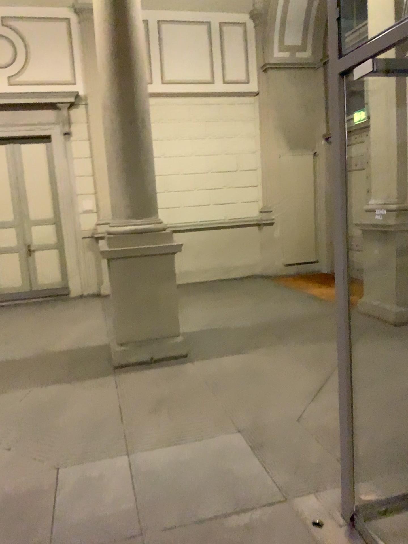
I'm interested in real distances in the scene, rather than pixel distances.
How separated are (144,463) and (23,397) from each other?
5.95 ft

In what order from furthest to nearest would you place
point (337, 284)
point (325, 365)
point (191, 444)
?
point (325, 365) → point (191, 444) → point (337, 284)

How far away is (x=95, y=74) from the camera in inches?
194

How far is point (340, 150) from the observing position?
216cm

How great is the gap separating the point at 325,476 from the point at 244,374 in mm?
1746

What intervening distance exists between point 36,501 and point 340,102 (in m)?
2.85

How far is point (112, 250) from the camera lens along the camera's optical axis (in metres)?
4.85

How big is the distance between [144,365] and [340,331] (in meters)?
3.11

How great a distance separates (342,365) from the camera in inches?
90.7

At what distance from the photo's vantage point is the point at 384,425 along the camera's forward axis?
339 centimetres

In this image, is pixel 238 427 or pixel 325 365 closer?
pixel 238 427

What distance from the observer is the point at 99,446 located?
3.37m

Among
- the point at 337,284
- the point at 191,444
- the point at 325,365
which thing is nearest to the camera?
the point at 337,284

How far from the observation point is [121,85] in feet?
16.0

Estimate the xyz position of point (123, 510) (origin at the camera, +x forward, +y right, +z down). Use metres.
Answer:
(2.64, -0.47, 1.42)

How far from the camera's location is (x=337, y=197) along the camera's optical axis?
2174mm

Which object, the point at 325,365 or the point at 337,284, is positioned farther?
the point at 325,365

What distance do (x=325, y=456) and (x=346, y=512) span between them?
26.7 inches

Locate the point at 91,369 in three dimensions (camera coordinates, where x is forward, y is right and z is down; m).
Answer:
(4.95, -1.22, 1.13)

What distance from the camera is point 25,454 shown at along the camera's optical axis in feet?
10.9

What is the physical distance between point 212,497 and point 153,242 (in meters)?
2.88

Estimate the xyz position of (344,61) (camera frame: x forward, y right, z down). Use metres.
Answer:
(2.04, 0.64, -0.92)
